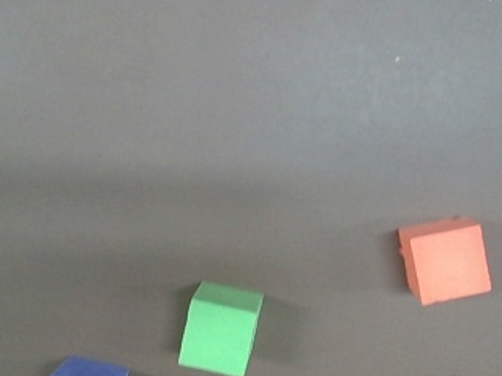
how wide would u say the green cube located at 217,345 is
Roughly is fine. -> About 6 centimetres
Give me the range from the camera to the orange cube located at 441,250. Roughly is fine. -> About 52 centimetres
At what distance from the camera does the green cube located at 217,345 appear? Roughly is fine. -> About 53 centimetres
